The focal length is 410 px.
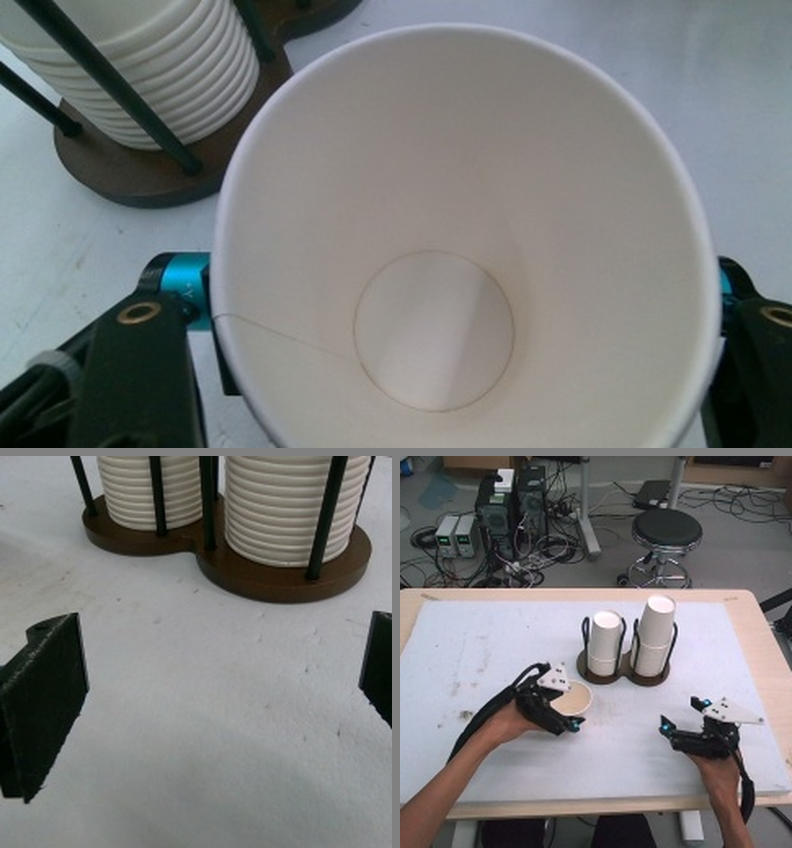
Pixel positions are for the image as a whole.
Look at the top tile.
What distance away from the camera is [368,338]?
11.7 centimetres

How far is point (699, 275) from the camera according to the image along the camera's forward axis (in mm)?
62

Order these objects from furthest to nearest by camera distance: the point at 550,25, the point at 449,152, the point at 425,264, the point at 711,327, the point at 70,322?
the point at 550,25 > the point at 70,322 > the point at 425,264 > the point at 449,152 > the point at 711,327

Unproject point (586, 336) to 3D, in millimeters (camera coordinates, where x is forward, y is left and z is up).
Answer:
(79, -37, -22)

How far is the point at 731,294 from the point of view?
74mm

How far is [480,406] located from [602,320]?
39 mm

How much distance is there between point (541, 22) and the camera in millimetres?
202

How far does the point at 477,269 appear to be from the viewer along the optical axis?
0.413ft

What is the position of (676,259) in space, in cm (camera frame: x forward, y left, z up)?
(6.5, -4.6, -0.6)

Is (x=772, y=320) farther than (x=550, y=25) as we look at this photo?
No

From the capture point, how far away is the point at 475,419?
0.093m

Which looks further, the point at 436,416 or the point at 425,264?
the point at 425,264

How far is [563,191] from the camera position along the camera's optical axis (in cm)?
8.4

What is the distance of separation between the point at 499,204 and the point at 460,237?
0.022m

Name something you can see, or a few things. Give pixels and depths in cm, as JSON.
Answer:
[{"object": "single paper cup", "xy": [458, 243], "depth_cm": 11.9}]

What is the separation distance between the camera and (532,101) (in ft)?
0.259

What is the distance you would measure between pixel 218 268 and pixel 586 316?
6.9 centimetres

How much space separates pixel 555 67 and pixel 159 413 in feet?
0.266
